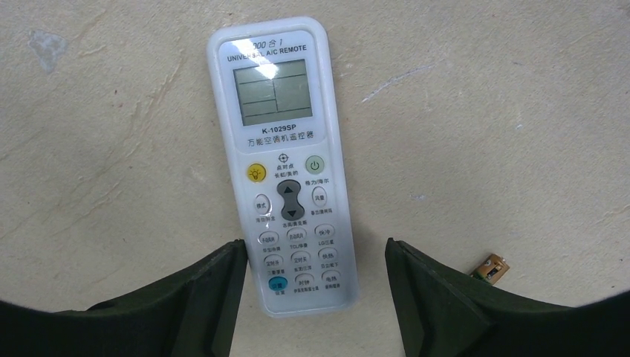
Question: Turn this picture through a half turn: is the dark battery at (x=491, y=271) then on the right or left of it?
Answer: left

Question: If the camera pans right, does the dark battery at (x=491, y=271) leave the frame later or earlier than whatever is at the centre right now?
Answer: later

